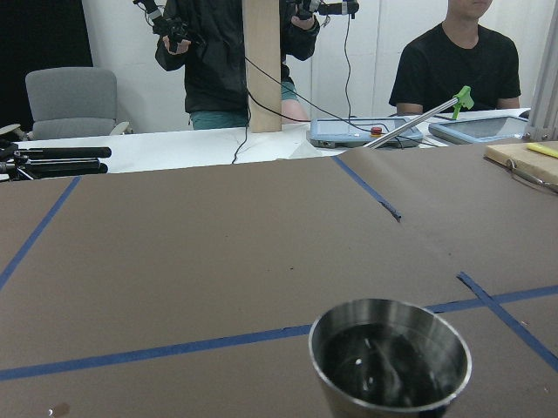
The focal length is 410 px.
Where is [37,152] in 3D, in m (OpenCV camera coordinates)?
(-0.476, -0.116, 0.798)

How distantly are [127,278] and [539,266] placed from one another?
1.235 feet

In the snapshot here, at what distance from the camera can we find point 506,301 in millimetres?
326

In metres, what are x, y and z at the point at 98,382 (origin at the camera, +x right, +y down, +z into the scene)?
(-0.117, 0.111, 0.261)

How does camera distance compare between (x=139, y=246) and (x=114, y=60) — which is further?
(x=114, y=60)

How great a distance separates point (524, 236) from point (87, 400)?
42.0 cm

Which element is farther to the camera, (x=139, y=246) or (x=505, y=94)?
(x=505, y=94)

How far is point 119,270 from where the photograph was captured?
1.246 ft

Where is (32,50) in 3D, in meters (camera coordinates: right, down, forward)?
(-1.235, -0.804, 2.018)

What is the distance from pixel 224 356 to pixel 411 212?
0.962 feet

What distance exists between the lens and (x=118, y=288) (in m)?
0.354

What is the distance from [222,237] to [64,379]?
8.07 inches

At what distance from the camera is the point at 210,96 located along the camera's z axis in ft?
5.120

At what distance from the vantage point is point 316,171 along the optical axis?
0.616 metres

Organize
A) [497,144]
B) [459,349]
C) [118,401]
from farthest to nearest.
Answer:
1. [497,144]
2. [118,401]
3. [459,349]

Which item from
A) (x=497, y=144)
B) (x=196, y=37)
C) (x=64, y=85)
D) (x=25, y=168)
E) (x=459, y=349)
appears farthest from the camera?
(x=64, y=85)

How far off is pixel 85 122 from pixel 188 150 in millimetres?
1224

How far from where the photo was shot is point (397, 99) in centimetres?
157.6

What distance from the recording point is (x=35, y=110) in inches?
80.14

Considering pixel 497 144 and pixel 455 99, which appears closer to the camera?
pixel 497 144

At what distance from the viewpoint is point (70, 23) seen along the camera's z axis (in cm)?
201.8

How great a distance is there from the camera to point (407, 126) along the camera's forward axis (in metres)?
1.057

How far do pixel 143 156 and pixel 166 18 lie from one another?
1.622 ft
